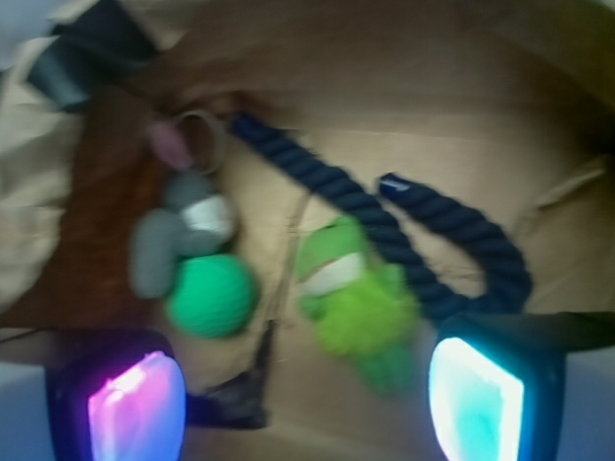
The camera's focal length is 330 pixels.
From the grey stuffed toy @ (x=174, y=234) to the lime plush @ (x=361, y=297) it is 9 cm.
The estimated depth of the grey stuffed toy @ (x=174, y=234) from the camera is 14 cm.
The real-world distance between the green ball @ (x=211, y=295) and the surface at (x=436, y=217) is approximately 11 cm.
